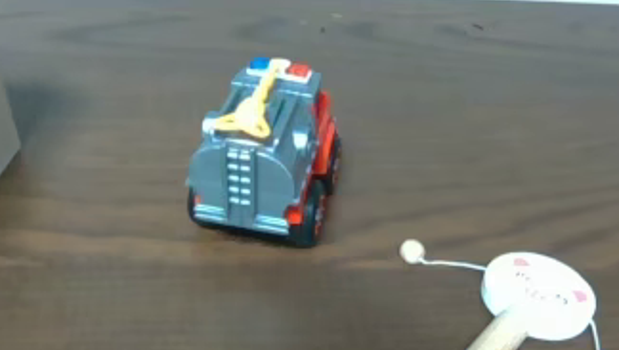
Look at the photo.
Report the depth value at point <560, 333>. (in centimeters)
I'd say 25.9 cm.
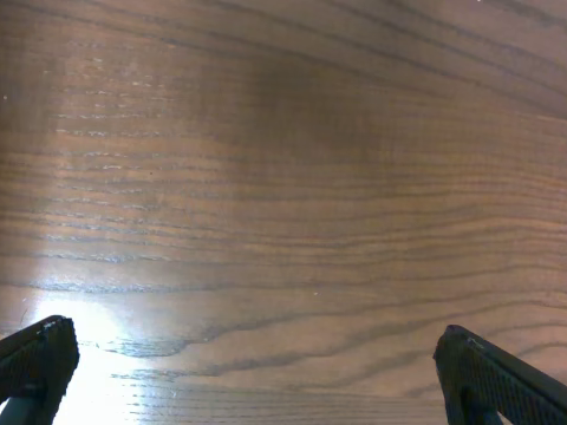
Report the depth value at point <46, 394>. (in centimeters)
I'd say 8.2 cm.
